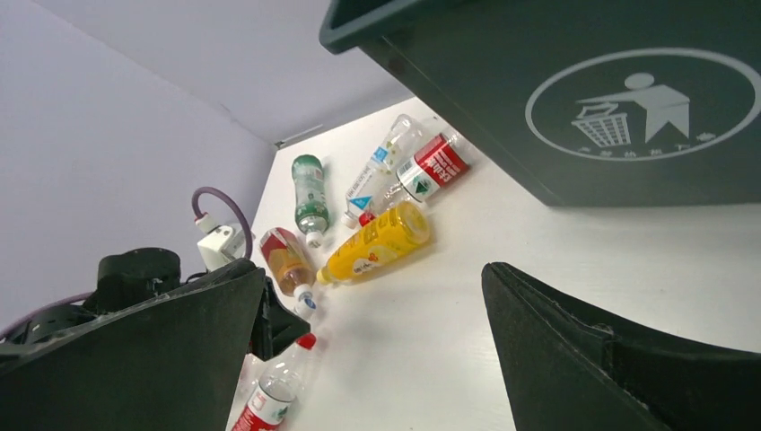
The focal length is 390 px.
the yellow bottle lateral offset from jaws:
right 3.0 cm
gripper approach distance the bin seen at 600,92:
13.2 cm
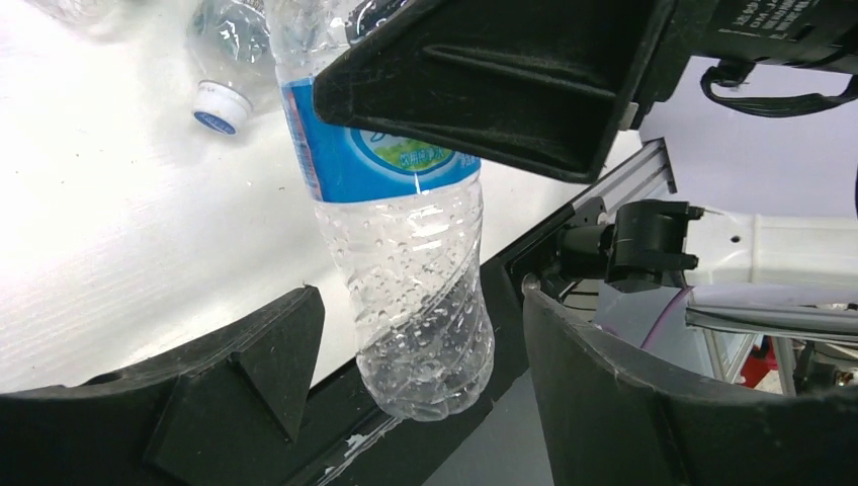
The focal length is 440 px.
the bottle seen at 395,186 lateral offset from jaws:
left 0.8 cm
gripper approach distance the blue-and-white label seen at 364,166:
2.2 cm
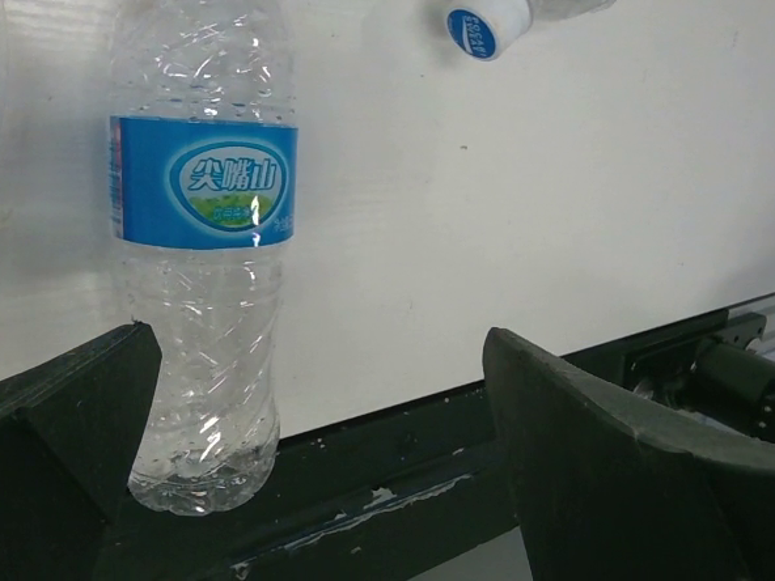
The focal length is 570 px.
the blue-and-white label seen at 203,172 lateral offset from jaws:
left 3.6 cm
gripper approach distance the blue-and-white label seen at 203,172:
5.1 cm
